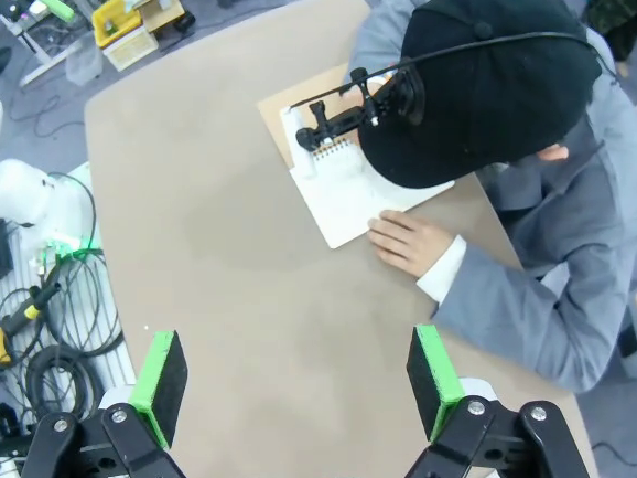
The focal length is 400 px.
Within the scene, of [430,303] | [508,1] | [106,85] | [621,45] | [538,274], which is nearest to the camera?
[508,1]

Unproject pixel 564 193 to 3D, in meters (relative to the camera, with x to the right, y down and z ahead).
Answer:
(0.319, -0.060, 0.450)

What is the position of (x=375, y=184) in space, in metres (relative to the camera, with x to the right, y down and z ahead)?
(0.083, -0.079, 0.580)

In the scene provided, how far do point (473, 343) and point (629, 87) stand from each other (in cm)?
201.4

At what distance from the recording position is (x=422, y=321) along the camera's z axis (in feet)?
1.727

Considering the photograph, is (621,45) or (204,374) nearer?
(204,374)

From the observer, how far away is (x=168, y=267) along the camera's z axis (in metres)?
0.584

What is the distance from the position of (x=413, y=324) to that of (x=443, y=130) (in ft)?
0.955

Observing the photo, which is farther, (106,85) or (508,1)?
(106,85)

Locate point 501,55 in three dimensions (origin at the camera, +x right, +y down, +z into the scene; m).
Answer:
(0.132, -0.133, 0.248)

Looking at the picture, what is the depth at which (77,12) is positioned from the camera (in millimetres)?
1993

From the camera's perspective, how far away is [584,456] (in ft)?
1.455

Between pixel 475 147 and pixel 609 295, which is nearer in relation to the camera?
pixel 475 147

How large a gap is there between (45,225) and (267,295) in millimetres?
485

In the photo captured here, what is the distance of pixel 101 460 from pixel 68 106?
90.73 inches

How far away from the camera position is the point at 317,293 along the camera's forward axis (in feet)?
1.809

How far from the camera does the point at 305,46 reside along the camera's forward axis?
664 millimetres

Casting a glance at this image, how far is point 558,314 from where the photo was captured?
1.518 feet

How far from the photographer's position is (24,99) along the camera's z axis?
189.4 centimetres

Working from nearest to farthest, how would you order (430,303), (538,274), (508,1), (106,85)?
1. (508,1)
2. (430,303)
3. (538,274)
4. (106,85)

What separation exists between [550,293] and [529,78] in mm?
338

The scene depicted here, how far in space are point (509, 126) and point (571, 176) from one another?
0.221 meters

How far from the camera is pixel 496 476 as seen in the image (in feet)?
1.447
